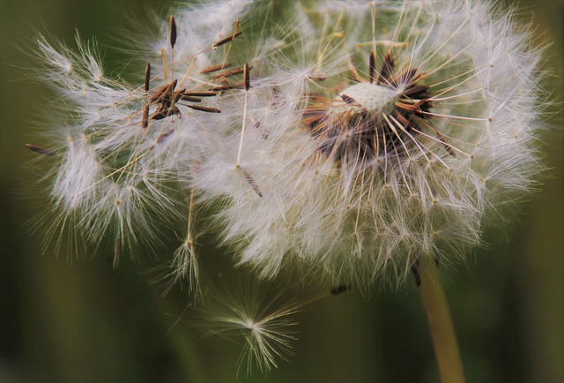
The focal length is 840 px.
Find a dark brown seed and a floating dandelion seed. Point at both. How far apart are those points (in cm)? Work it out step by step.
Dark brown seed: at (372, 66), depth ~ 8.5 cm
Floating dandelion seed: at (251, 325), depth ~ 9.6 cm
Difference in the image plane ~ 3.1 cm
Depth difference = 9.6 - 8.5 = 1.1 cm
Straight-line distance = sqrt(difference in the image plane**2 + depth difference**2) = sqrt(3.1**2 + 1.1**2) = 3.3 cm
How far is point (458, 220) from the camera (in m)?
0.087
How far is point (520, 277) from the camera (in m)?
0.110
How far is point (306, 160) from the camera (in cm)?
8.6
